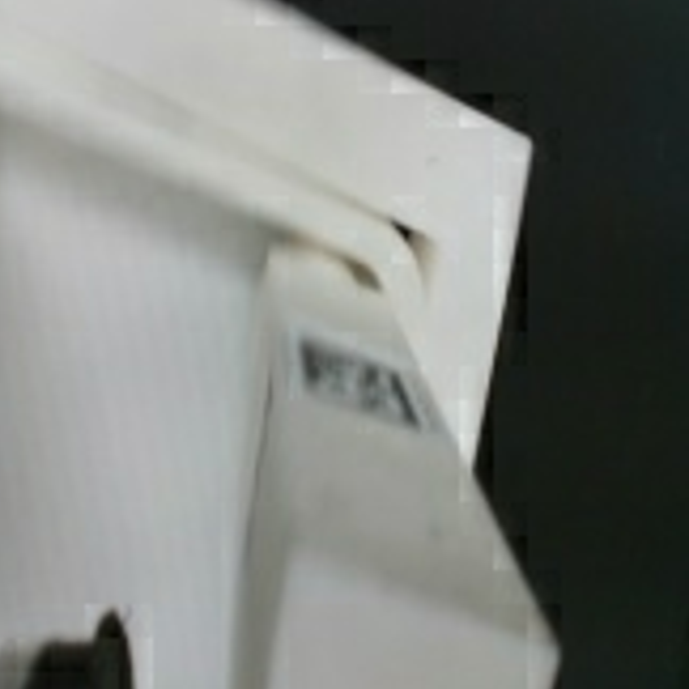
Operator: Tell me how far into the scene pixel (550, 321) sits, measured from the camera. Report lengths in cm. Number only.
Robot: 21.0
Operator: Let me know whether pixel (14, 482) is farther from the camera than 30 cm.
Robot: No
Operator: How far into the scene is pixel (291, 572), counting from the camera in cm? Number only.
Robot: 7.0
